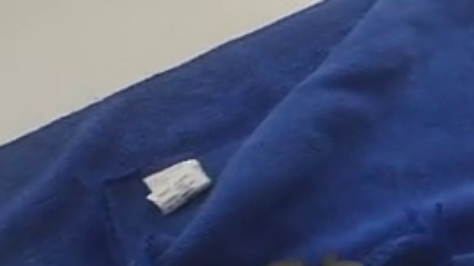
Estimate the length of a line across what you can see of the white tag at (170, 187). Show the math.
Actual size ~ 2.8 cm
Edges: (149, 200), (202, 168)
Apparent size = sqrt((202 - 149)**2 + (200 - 168)**2) = 62 px
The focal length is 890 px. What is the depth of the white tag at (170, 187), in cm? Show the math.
Depth = focal length * actual size / apparent size = 890 * 2.8 / 62 = 40.2 cm
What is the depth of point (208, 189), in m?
0.40
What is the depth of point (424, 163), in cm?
41.2
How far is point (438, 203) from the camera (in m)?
0.39
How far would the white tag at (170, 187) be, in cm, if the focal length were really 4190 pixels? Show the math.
Depth = focal length * actual size / apparent size = 4190 * 2.8 / 62 = 189.2 cm
